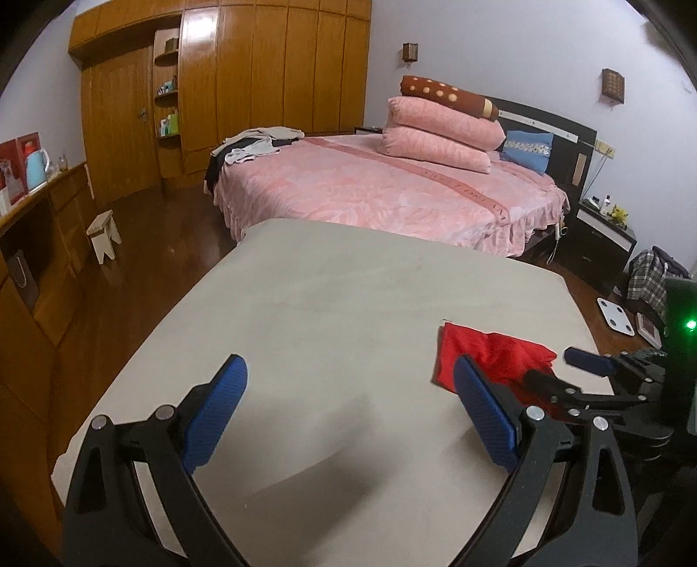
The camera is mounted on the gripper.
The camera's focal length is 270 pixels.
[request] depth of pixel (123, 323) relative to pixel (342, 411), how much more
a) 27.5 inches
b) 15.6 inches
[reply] a)
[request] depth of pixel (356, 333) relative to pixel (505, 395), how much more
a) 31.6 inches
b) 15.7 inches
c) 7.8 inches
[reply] c)
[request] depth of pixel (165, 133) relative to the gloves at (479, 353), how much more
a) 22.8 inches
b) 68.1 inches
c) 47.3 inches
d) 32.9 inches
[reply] b)
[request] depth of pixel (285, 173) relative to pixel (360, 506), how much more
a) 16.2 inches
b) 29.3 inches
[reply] b)
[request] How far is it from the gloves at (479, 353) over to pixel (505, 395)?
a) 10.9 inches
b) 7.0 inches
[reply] b)
